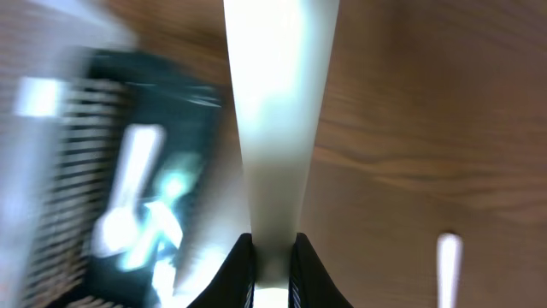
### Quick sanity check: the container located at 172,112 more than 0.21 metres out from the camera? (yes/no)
yes

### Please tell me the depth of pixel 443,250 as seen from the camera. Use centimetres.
33.7 centimetres

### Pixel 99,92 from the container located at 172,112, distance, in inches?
3.5 inches

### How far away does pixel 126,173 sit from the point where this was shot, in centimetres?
32.7 centimetres

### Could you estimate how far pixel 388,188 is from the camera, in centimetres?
33.2 centimetres

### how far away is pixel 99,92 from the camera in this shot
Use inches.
12.7 inches

